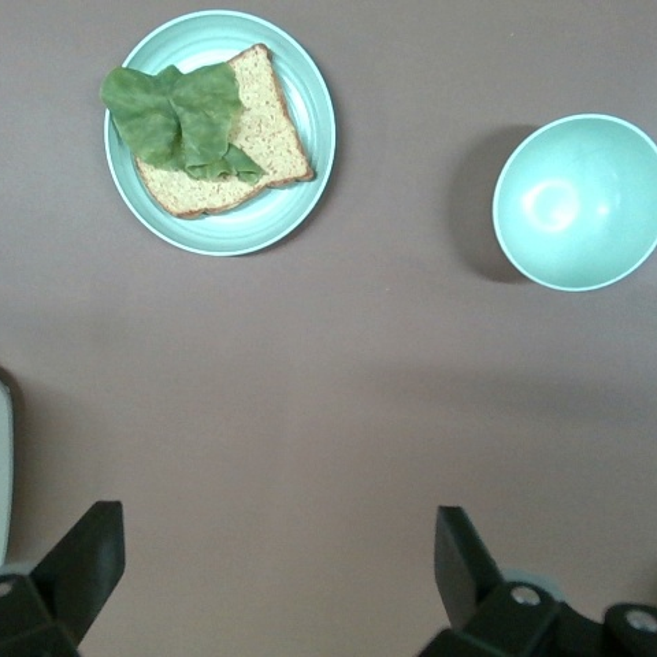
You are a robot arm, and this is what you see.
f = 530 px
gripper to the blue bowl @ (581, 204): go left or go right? right
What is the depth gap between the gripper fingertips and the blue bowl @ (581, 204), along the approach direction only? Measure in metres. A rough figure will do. 0.30 m
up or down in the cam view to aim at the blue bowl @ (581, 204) up
